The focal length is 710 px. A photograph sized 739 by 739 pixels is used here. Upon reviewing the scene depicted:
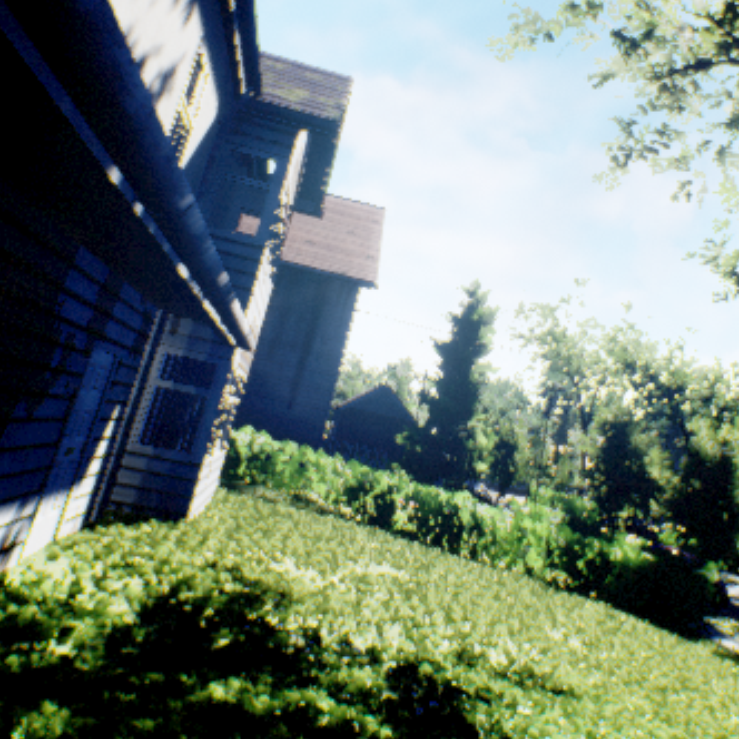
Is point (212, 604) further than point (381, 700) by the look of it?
Yes

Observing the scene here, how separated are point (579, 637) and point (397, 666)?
7.23 metres

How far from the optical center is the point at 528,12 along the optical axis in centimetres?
1516

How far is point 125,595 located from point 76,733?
305cm

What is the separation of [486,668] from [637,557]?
46.8 feet

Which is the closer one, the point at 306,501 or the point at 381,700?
the point at 381,700

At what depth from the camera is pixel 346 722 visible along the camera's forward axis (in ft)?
19.2

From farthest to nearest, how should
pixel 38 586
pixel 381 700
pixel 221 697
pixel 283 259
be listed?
pixel 283 259 > pixel 38 586 > pixel 381 700 > pixel 221 697

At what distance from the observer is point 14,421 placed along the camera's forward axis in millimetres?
6496

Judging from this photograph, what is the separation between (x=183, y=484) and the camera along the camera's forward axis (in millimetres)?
11536

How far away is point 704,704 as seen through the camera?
1104 centimetres

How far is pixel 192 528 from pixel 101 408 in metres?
2.87

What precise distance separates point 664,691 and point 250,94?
1097 cm

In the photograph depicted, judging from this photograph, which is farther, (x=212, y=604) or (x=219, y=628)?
(x=212, y=604)

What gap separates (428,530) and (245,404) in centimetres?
756

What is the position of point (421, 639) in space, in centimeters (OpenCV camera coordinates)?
(69, 311, 926)

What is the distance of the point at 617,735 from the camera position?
7682mm

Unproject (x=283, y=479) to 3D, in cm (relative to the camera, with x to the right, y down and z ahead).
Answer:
(-219, 274, 2054)

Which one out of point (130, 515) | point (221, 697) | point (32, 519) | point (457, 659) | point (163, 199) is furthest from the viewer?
point (130, 515)

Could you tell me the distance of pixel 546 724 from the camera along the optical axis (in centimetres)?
716

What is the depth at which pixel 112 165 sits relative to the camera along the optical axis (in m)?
3.18

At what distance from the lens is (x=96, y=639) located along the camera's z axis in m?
6.29

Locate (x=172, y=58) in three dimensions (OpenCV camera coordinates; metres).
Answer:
(-2.14, -3.43, 7.55)
